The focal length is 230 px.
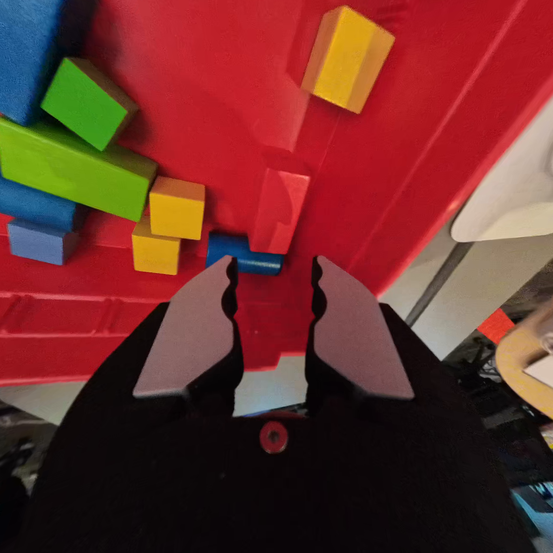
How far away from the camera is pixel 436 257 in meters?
0.27

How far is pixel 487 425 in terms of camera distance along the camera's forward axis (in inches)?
80.69

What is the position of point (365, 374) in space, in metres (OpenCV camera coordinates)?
(0.025, 0.028, 0.066)

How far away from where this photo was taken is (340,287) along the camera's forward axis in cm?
10.1

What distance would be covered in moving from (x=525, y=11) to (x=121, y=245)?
0.23 meters

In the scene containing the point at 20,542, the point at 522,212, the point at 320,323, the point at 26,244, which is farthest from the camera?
the point at 522,212

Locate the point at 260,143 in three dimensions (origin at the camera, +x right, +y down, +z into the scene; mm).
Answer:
(-11, -88, 153)

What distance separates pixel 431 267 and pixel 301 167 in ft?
0.74

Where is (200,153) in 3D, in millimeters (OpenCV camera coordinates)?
(-49, -80, 150)

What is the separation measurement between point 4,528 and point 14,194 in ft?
8.90

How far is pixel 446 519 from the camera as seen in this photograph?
0.04m

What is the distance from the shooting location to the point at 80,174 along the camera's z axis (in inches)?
4.74

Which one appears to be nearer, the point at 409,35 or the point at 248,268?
the point at 409,35

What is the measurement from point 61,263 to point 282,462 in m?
0.19

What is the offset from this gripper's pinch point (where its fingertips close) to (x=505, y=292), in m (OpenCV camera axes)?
(0.359, 0.035, 0.220)

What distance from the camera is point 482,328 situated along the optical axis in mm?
1469

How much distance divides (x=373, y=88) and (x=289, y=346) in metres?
0.16

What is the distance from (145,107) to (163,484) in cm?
16.7

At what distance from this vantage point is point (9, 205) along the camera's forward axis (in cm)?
12.5

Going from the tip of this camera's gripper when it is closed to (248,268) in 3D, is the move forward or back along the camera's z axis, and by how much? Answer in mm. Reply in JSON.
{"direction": "forward", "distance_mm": 39}

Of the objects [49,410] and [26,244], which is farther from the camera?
[49,410]

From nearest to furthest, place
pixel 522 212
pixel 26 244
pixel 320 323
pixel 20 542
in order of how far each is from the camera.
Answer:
pixel 20 542, pixel 320 323, pixel 26 244, pixel 522 212

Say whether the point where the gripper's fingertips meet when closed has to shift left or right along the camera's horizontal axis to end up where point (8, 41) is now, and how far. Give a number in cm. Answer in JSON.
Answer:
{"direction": "left", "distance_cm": 9.9}

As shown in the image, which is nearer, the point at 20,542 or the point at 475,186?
the point at 20,542

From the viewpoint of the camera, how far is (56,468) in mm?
48

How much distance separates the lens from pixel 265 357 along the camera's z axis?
156 millimetres

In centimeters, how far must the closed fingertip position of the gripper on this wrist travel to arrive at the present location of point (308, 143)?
8.5
